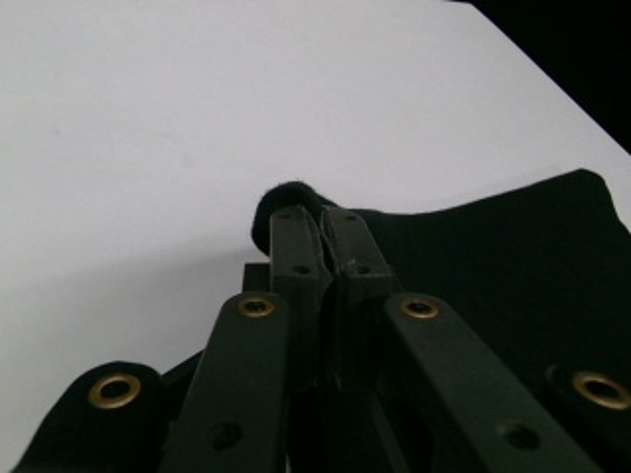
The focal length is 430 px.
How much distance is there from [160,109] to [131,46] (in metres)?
0.055

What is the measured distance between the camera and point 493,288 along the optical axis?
0.835ft

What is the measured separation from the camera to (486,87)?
1.308 feet

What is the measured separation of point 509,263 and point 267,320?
236 millimetres

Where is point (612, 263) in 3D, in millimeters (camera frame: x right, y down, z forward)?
(203, 18, 309)

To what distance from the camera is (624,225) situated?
1.105ft

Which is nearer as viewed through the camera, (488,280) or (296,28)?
(488,280)

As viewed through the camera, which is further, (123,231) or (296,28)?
(296,28)

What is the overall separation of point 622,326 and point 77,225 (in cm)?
31.6

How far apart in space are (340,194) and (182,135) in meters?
0.096

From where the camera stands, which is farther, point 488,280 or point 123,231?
point 488,280

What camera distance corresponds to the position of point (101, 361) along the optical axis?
0.508 ft

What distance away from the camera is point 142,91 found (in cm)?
23.7

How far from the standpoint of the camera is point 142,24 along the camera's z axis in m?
0.268

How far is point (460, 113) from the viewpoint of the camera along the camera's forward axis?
1.171ft

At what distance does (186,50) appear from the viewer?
270 mm

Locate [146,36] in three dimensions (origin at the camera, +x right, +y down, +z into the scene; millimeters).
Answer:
(-108, -128, 263)

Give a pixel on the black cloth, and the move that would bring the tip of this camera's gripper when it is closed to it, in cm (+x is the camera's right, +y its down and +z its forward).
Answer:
[497,245], offset (11.1, -0.1, 16.2)
